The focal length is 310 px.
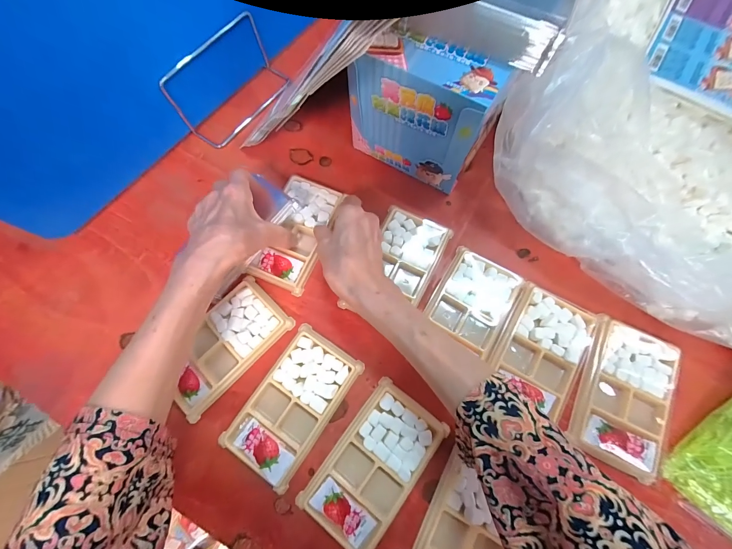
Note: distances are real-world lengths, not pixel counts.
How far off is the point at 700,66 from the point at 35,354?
2.573 ft

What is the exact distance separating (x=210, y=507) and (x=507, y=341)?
326mm

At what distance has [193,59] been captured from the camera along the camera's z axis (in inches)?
14.63

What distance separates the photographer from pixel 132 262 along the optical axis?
369 millimetres

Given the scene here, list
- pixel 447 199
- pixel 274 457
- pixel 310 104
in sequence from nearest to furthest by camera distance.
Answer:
1. pixel 274 457
2. pixel 447 199
3. pixel 310 104

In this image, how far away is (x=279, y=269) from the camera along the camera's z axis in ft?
1.143

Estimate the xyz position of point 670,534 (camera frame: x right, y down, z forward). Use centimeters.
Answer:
(16.6, 14.2, 16.8)

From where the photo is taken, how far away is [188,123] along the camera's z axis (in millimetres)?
405

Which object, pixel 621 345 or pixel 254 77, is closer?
pixel 621 345

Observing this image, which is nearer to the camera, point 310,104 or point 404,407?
point 404,407

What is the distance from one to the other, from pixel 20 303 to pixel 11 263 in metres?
0.060

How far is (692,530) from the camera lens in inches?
10.75

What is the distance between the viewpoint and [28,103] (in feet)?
1.024

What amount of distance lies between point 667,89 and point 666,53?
41mm

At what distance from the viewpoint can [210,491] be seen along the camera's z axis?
289mm

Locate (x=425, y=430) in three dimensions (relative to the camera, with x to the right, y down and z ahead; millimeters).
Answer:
(57, 149, 295)

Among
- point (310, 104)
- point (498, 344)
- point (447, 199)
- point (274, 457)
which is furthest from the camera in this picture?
point (310, 104)

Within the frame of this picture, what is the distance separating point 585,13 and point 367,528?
546 millimetres

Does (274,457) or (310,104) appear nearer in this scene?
(274,457)

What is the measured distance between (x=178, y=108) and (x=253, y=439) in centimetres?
39.6

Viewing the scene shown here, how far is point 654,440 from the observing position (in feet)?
0.937

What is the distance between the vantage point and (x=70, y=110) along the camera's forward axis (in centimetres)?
34.2

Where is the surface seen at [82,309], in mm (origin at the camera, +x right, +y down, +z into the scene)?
(-324, 40, 353)
